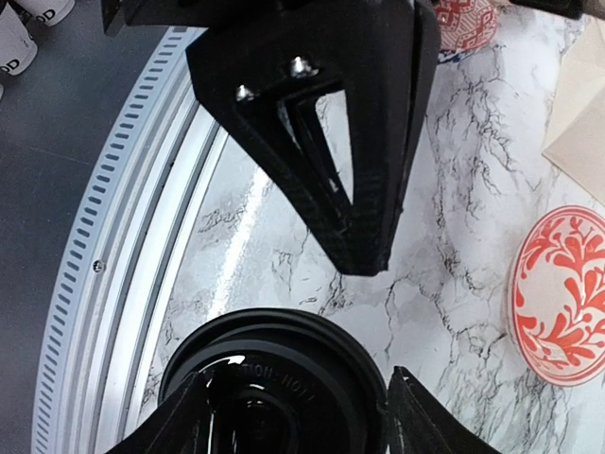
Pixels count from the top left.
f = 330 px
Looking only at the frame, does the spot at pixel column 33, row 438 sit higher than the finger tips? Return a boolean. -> False.
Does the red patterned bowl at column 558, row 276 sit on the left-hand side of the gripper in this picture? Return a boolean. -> False
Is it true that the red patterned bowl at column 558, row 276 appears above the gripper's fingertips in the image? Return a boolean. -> True.
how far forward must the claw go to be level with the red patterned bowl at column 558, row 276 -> 89 mm.
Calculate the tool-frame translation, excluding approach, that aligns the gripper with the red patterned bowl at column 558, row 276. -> Right by 197 mm, then down by 29 mm.
